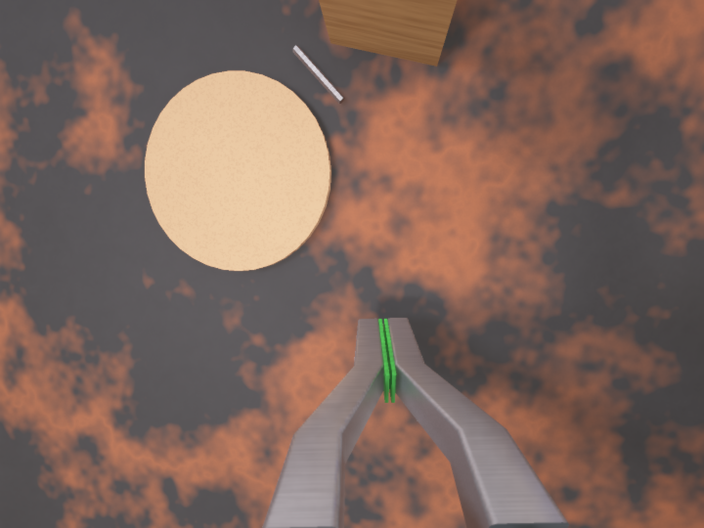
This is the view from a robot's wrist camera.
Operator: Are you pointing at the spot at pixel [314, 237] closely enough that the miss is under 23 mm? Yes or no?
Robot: no
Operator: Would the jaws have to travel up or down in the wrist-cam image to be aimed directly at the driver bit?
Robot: up
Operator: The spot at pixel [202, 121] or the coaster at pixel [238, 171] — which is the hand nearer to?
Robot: coaster
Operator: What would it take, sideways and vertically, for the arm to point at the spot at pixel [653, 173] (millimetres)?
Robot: 114 to the right / 61 up
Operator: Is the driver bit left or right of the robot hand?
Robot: left
